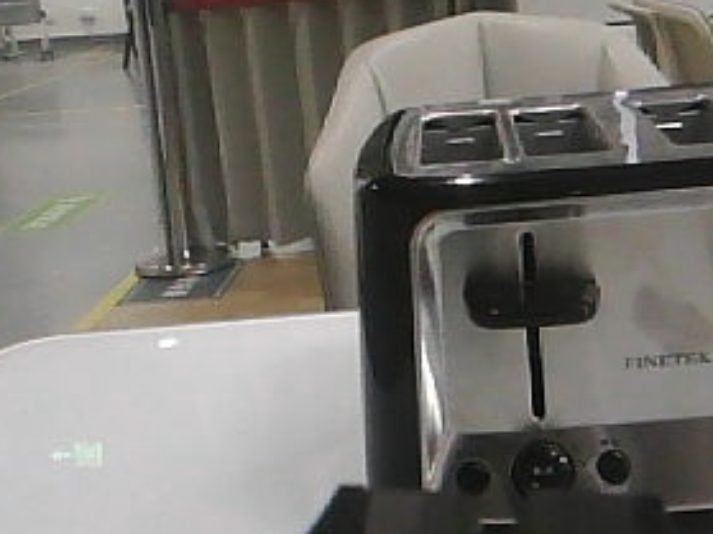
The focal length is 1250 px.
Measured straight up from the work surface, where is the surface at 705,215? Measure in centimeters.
It's 15.1 cm up.
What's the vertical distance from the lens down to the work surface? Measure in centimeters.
It's 27.0 cm up.
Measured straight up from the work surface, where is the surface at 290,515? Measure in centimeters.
It's 0.0 cm up.
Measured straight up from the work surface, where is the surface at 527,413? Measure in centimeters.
Its height is 7.3 cm.
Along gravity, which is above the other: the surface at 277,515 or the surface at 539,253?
The surface at 539,253 is higher.
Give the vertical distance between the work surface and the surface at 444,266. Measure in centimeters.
It's 14.0 cm up.
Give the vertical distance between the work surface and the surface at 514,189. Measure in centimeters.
Its height is 16.8 cm.
